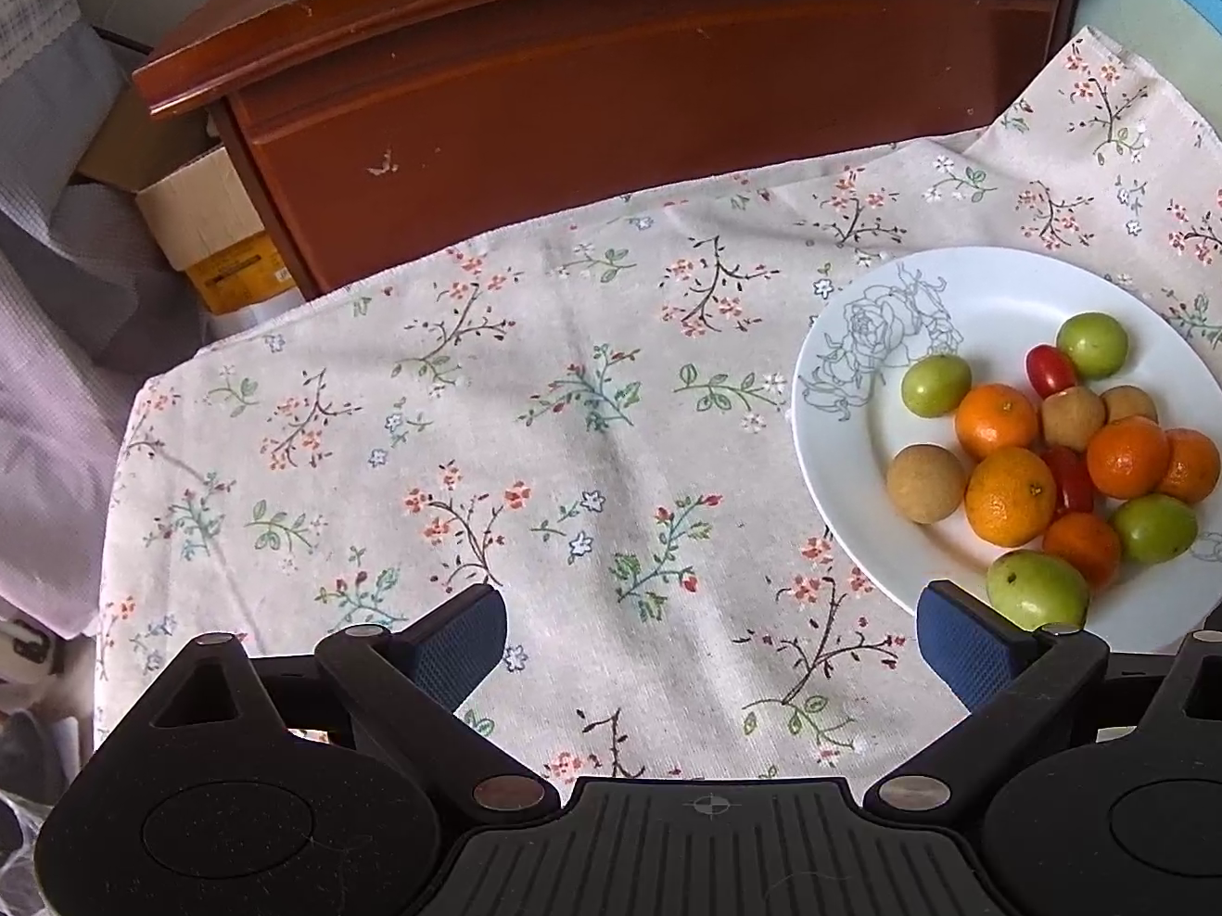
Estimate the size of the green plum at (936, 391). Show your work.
Actual size: about 2.4 cm
Endpoints: (936, 354), (936, 416)
Size in pixels = 416 - 354 = 62 px
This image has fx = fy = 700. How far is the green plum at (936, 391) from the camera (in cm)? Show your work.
Depth = focal length * actual size / size in pixels = 700 * 2.4 / 62 = 27.1 cm
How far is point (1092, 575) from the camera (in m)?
0.207
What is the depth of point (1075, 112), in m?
0.316
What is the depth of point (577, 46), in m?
0.271
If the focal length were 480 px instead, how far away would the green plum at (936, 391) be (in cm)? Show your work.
Depth = focal length * actual size / size in pixels = 480 * 2.4 / 62 = 18.6 cm
